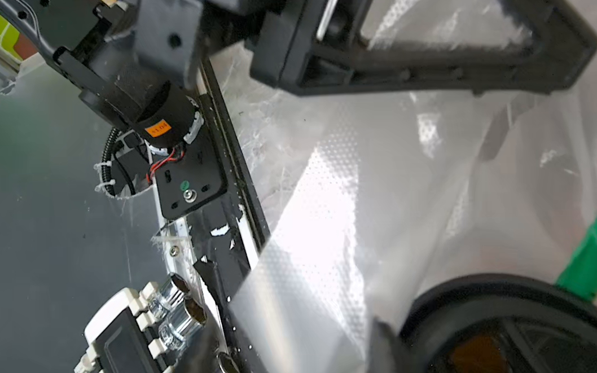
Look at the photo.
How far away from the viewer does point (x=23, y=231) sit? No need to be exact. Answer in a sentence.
That's 441 mm.

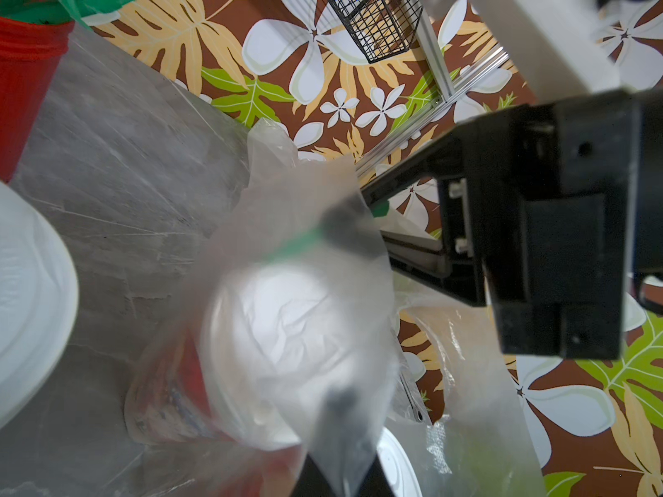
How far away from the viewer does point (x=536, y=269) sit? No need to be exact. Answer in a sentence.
That's 75 mm.

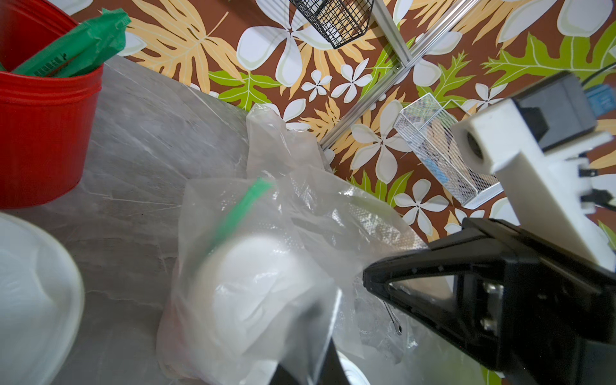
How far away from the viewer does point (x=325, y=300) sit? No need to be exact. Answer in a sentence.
That's 156 mm.

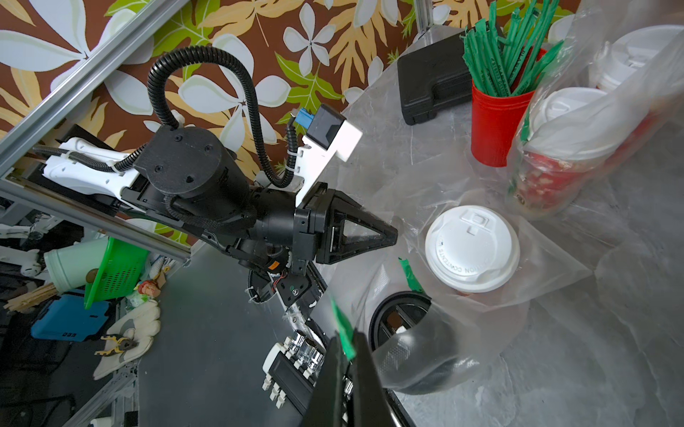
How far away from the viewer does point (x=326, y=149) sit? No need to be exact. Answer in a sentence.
That's 225 mm.

